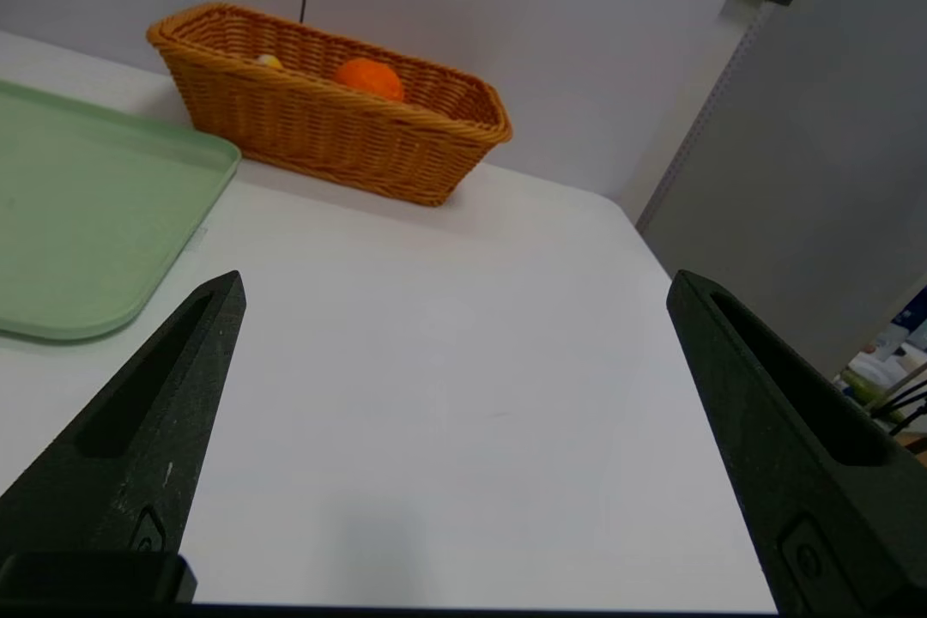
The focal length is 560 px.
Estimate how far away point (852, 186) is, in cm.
77.6
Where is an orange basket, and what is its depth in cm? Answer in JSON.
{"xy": [308, 125], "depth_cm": 44.3}
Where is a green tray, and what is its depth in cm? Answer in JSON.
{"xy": [33, 196], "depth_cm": 34.2}
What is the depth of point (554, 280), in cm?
44.7
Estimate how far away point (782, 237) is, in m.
0.825
